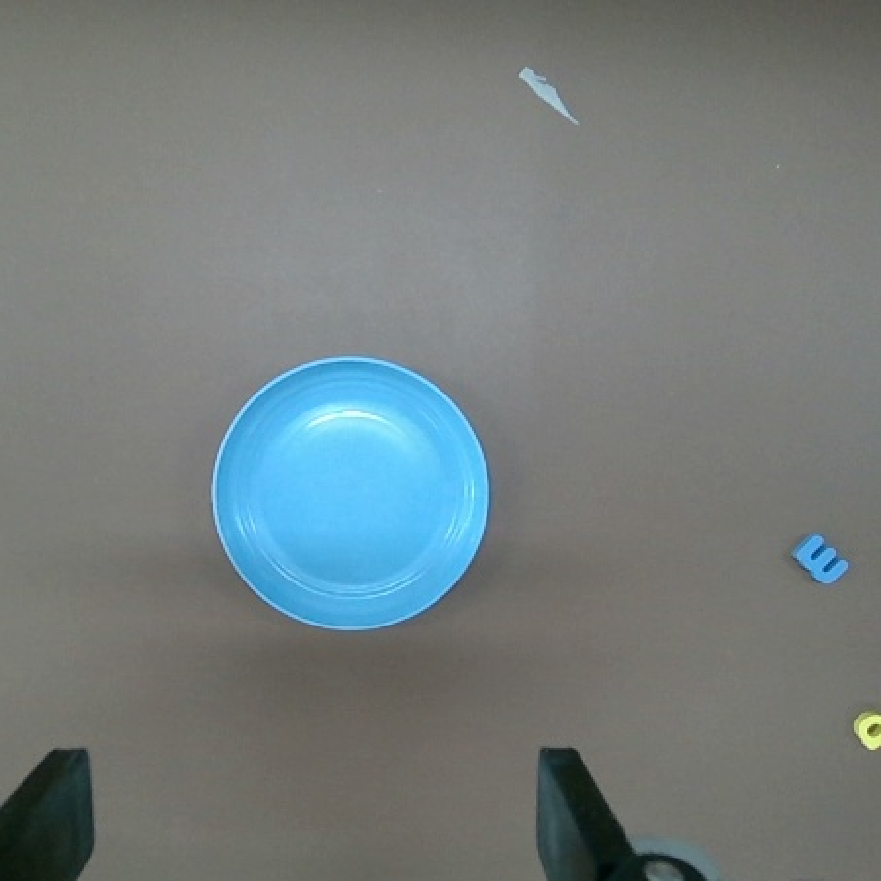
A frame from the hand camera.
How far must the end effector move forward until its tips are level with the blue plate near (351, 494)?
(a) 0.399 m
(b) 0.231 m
(a)
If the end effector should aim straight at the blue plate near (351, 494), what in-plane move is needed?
0.000 m right, then 0.016 m up
